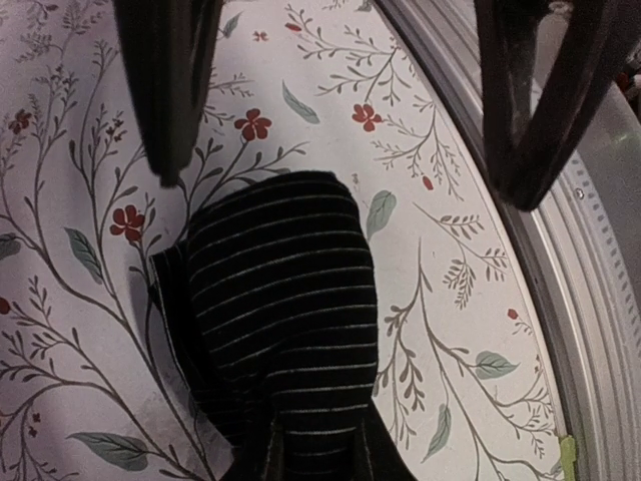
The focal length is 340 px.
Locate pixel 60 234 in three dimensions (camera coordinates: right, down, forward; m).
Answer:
(-0.105, 0.000, 0.112)

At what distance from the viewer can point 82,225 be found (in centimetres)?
11.6

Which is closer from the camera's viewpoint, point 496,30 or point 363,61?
point 496,30

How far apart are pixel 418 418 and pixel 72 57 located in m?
0.253

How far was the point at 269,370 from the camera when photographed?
0.259ft

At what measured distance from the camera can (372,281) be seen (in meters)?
0.087

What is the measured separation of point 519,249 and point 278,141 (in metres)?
0.174

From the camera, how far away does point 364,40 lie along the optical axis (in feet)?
0.670

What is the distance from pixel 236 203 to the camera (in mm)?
89

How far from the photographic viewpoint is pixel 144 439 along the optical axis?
0.323 ft

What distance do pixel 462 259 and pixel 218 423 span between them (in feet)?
0.447

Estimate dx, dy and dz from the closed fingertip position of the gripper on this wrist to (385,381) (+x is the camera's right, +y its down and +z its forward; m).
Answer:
(0.028, 0.009, 0.039)

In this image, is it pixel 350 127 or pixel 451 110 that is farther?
pixel 451 110

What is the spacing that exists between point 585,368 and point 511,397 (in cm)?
8.5

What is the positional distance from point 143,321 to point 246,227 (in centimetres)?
6.3

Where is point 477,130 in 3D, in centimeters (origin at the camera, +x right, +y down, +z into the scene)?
(11.5, -7.6, 22.0)

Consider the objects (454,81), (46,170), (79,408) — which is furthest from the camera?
(454,81)

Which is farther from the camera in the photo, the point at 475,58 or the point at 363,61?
the point at 475,58

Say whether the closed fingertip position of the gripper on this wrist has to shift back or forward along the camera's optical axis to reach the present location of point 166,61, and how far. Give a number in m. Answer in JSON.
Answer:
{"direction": "back", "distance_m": 0.046}

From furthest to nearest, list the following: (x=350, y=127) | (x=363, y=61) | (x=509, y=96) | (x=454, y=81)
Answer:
(x=454, y=81), (x=363, y=61), (x=350, y=127), (x=509, y=96)

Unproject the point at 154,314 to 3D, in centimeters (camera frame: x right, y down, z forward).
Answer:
(-6.1, 2.9, 11.5)

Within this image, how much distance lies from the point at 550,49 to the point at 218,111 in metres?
0.419

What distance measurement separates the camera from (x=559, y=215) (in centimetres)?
20.9

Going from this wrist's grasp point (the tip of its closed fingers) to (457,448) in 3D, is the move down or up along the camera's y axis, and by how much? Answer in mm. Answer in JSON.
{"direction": "down", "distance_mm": 49}

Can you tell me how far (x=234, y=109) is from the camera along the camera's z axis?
155mm

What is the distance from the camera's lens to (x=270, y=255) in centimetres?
8.4

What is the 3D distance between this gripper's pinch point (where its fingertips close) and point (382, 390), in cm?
4.8
